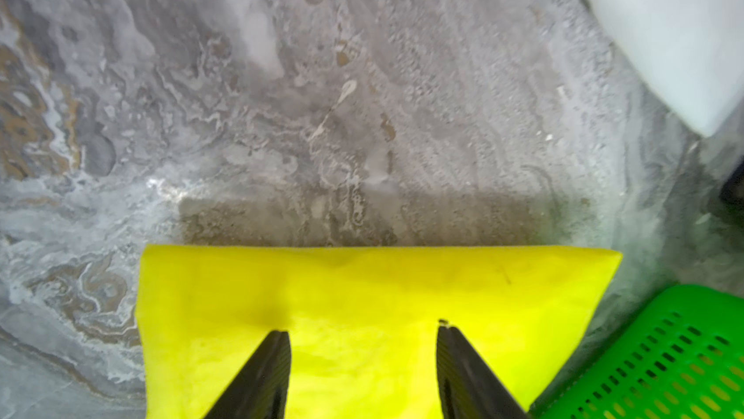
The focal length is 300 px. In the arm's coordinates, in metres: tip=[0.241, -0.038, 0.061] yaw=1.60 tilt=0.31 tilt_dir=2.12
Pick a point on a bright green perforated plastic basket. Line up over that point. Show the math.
Bright green perforated plastic basket: pixel (697, 369)
Where the gripper would land: (357, 308)
Offset right in the image ≈ 0.213 m
Offset up in the image ≈ -0.091 m
Image right, in the arm's axes = (cos(yaw), sin(yaw)) = (cos(1.60), sin(1.60)) = (-0.029, 1.000)
Image up, in the arm's axes = (-sin(yaw), cos(yaw)) = (-1.000, -0.029)
Move = offset right × image right + offset up × image up = 0.213 × (-0.029, 1.000) + (-0.091) × (-1.000, -0.029) = (0.085, 0.216) m
Target = tip + move = (0.241, -0.038) + (0.085, 0.216) = (0.326, 0.178) m
Length of the move = √(0.085² + 0.216²) = 0.232 m
Already lined up (within 0.02 m)? 0.232 ≥ 0.02, so no
